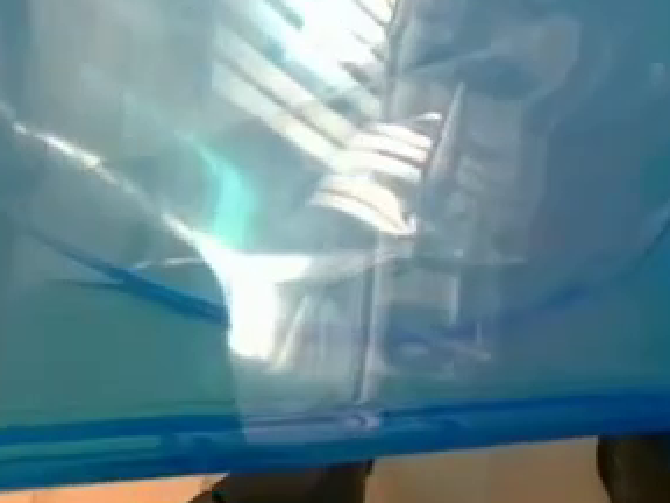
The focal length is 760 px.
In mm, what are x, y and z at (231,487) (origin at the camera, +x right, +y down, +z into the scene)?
(-10, 24, 76)

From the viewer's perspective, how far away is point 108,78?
13.0 centimetres

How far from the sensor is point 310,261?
0.362 feet

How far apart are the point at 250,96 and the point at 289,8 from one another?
0.02 meters

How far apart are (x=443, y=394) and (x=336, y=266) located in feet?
0.08

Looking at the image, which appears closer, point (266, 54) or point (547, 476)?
point (547, 476)

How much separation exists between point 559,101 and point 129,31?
7.2 cm

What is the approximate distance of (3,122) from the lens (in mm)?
132

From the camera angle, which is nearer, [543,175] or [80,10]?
[543,175]

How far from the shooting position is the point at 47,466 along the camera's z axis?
106mm

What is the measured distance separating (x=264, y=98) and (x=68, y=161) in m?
0.03

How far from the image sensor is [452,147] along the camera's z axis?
11.5 centimetres

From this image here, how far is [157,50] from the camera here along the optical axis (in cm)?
13.1

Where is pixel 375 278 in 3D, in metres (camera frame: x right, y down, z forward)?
(0.006, 0.004, 0.107)

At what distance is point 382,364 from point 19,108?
0.249 feet

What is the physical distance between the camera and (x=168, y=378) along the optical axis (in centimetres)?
10.7

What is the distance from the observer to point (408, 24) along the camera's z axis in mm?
124

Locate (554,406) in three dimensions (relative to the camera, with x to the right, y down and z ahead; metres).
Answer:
(0.029, 0.020, 0.094)

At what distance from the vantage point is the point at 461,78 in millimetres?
120

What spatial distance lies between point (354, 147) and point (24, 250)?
0.05m
